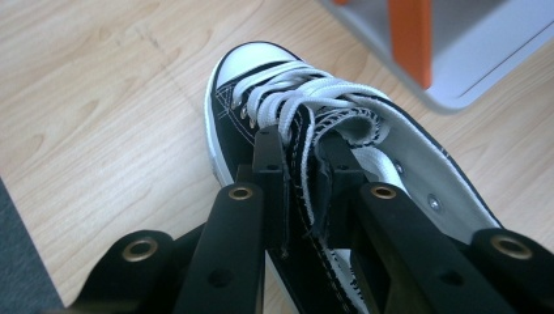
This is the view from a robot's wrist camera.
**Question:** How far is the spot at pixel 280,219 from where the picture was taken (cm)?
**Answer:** About 8.8 cm from the camera.

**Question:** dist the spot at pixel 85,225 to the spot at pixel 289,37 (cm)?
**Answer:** 22.7 cm

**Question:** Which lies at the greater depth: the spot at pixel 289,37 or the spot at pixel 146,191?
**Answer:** the spot at pixel 289,37

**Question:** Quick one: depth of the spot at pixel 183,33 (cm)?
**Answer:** Roughly 25.9 cm.

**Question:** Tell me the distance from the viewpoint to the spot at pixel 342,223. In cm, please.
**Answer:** Estimated at 8.9 cm.

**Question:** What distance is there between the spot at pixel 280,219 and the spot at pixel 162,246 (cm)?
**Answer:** 3.7 cm or so.

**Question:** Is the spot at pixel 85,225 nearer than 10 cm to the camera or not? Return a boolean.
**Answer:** false

